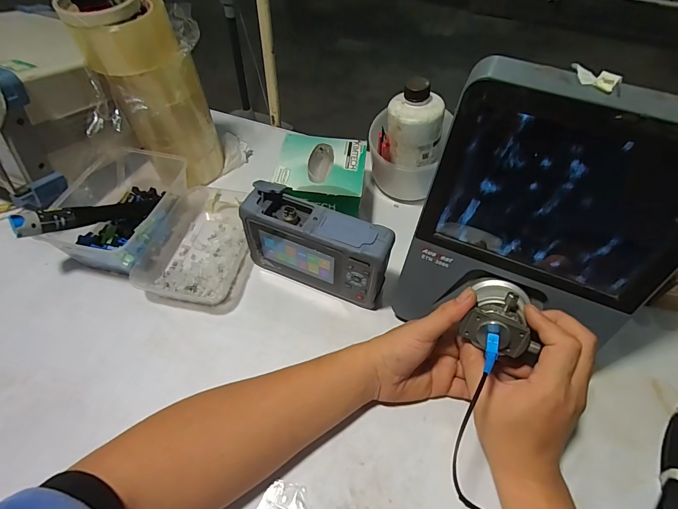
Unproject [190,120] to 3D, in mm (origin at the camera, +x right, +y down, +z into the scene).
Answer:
(-201, -182, 487)

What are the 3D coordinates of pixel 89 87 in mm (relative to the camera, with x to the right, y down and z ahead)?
(-310, -208, 446)

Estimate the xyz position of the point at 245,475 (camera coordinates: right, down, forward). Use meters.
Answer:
(-0.076, 0.179, 0.290)

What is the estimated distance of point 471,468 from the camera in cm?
34.2

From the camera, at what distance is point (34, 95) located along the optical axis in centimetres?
40.5

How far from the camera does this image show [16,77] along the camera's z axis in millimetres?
379

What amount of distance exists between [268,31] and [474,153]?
42.0 centimetres

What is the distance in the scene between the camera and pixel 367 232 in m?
0.37

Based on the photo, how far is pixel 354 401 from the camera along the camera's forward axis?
340mm

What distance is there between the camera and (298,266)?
427mm

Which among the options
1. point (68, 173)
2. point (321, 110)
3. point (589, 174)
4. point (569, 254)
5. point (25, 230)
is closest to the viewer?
point (589, 174)

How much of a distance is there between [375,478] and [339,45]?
2.57m

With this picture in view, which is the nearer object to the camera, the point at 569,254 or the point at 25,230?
the point at 569,254

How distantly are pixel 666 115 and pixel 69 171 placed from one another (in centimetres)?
60.5

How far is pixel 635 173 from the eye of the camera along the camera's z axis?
0.843 feet

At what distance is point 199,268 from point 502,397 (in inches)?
14.46

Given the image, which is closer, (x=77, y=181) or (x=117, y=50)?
(x=117, y=50)

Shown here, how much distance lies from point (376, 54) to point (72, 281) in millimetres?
2453

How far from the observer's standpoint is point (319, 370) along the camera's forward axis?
1.112 ft

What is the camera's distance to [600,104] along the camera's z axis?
0.786 feet

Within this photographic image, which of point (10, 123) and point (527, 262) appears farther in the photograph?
point (10, 123)

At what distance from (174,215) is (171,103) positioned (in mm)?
148

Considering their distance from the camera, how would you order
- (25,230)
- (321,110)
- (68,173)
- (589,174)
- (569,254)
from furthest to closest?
(321,110)
(68,173)
(25,230)
(569,254)
(589,174)
